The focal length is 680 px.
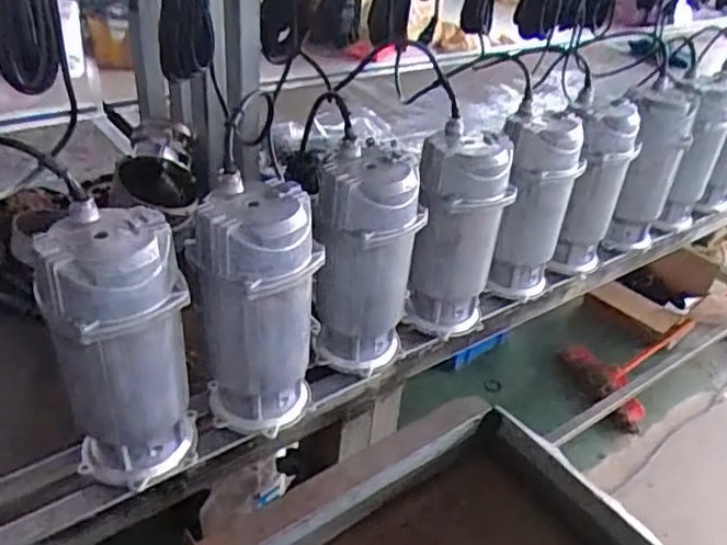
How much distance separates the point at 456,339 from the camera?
1.06 m

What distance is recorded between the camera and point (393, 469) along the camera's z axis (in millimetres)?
850

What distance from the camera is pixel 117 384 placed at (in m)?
0.69

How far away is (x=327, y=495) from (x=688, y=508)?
144.7cm

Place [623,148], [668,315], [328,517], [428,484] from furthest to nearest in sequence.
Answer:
1. [668,315]
2. [623,148]
3. [428,484]
4. [328,517]

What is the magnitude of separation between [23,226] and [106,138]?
71.7 centimetres

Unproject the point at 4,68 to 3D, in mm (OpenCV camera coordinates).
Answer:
(-438, -250, 849)

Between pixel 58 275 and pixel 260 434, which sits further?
pixel 260 434

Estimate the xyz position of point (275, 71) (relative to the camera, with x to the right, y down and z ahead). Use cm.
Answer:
(-15.6, -35.9, 121.7)

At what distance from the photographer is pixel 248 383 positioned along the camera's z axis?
2.635 ft

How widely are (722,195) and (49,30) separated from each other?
1352 millimetres

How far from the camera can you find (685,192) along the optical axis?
131.1cm

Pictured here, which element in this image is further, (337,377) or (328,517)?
(337,377)

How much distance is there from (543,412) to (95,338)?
1.70 m

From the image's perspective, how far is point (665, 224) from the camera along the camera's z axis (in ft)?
4.41

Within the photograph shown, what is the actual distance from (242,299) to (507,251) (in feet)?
1.65

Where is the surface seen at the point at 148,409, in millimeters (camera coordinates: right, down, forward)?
(-230, 147, 735)

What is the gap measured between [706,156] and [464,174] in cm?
66.1

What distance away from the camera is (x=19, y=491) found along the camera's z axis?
0.79 metres

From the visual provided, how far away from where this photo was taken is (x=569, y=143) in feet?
3.30

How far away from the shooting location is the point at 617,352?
2.29 metres

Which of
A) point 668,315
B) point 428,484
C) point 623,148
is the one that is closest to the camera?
point 428,484

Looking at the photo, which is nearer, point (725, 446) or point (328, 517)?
point (328, 517)
